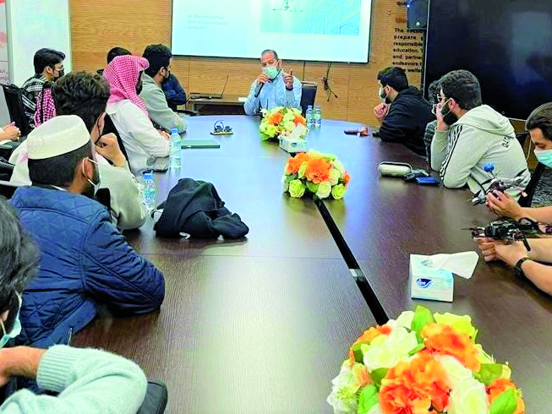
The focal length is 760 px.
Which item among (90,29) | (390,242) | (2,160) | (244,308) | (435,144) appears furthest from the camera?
(90,29)

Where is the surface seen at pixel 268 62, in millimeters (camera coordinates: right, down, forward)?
(-66, -1254, 6547)

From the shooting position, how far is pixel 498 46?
7088mm

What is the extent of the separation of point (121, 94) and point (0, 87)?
318cm

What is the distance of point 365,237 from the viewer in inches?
107

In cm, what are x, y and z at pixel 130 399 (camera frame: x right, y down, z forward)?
(-24, 31, 124)

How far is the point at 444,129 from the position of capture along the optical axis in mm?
4267

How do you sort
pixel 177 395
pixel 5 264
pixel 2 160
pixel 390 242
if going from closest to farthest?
pixel 5 264, pixel 177 395, pixel 390 242, pixel 2 160

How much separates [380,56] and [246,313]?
674cm

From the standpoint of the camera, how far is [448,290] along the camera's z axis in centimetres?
208

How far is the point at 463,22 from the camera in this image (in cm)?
725

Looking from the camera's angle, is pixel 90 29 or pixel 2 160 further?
pixel 90 29

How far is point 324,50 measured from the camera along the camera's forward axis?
8.20 meters

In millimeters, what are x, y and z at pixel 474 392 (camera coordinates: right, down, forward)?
(323, 302, 1229)

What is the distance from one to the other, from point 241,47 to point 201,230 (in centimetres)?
579

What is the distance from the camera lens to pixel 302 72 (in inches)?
327

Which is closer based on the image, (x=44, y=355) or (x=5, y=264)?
(x=5, y=264)

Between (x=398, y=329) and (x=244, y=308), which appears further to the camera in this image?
(x=244, y=308)

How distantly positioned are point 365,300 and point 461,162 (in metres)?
1.76

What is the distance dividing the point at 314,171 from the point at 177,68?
5.31 meters

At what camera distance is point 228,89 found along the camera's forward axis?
8285 mm

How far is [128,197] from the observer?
2.59 metres

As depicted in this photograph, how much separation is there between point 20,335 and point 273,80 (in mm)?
4992
